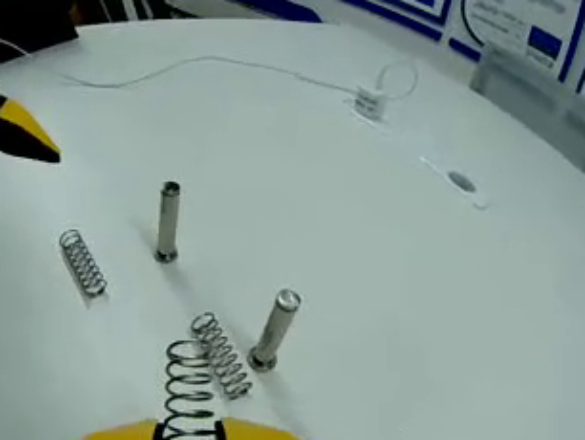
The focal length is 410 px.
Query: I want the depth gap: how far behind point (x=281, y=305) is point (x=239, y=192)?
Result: about 15.6 centimetres
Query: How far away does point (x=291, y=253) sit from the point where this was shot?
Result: about 30.1 centimetres
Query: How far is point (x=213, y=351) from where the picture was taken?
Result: about 21.3 centimetres
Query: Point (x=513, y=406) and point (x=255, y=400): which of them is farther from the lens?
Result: point (x=513, y=406)
